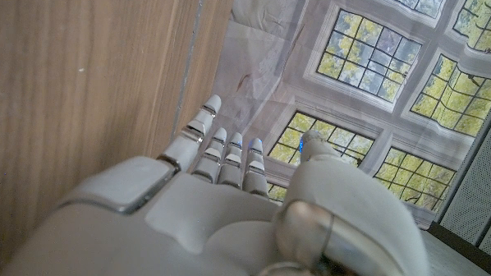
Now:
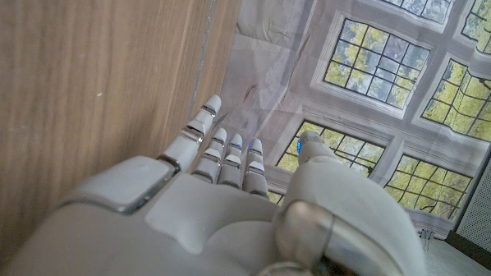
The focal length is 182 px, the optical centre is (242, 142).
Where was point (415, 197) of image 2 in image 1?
[401, 189]
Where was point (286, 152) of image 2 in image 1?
[278, 142]
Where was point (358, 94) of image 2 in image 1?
[350, 87]
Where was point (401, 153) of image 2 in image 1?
[389, 145]
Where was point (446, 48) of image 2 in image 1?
[437, 43]
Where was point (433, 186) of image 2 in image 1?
[418, 178]
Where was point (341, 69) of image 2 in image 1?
[334, 61]
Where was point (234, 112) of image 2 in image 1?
[227, 101]
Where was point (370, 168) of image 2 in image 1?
[359, 160]
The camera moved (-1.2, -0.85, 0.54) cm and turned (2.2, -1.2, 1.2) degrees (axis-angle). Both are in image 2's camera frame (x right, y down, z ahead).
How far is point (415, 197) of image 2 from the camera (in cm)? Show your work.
Match in image 1: (401, 189)
Lens distortion: small
With the camera's turn undone = (401, 189) rotated by (-2.2, 1.2, -1.2) degrees = (411, 194)
Shift in x = 411 - 415 = -4 px, too small to triangulate
Estimated depth ≈ 63.6 cm
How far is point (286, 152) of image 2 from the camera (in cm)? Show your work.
Match in image 1: (278, 142)
Lens distortion: small
With the camera's turn undone = (278, 142) rotated by (-2.2, 1.2, -1.2) degrees = (282, 148)
Shift in x = 282 - 286 = -4 px, too small to triangulate
Estimated depth ≈ 58.5 cm
